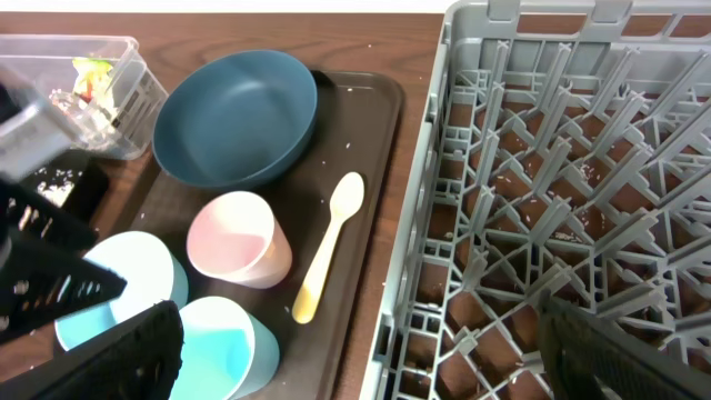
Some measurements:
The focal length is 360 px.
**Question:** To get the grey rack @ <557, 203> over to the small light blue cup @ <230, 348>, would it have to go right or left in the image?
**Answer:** left

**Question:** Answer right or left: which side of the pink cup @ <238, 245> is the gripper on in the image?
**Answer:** right

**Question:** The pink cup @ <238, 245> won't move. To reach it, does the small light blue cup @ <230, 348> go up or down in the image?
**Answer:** up

